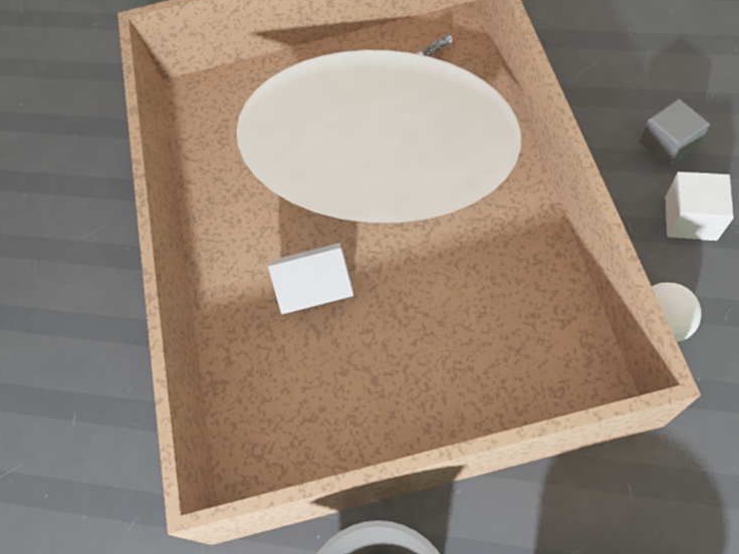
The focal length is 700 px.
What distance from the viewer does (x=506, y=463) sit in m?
0.430

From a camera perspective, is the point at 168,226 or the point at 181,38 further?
the point at 181,38

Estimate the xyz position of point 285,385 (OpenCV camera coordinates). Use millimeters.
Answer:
(-58, 76, 482)

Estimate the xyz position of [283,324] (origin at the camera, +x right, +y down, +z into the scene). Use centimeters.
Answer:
(-6.2, 3.4, 50.2)

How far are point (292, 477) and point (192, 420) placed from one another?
0.075 metres

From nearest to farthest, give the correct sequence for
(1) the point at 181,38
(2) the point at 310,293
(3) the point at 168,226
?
(2) the point at 310,293
(3) the point at 168,226
(1) the point at 181,38

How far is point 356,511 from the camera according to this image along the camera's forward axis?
17.50 inches

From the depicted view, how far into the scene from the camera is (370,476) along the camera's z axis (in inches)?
14.94

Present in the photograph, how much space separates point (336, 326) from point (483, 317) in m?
0.104

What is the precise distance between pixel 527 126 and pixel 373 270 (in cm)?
17.2

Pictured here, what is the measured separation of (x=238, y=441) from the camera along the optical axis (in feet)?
1.541

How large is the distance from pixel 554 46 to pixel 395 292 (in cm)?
26.2

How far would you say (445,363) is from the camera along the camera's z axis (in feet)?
1.562

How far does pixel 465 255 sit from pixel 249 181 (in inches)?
7.24

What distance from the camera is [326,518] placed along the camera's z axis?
17.51 inches

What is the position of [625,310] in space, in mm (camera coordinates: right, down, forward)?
(162, 21, 439)

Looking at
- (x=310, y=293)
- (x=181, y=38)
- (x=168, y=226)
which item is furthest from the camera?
(x=181, y=38)

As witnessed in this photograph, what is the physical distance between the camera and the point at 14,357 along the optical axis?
20.40 inches

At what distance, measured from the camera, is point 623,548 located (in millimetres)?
418

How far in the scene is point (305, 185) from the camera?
48.1cm

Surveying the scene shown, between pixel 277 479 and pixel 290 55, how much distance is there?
1.184 ft
